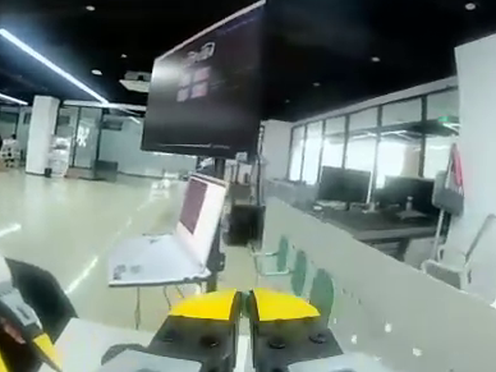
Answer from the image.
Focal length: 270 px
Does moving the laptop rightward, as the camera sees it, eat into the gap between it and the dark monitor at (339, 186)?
yes

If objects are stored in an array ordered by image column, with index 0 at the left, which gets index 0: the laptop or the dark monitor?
the laptop

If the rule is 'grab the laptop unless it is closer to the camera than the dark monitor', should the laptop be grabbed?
no

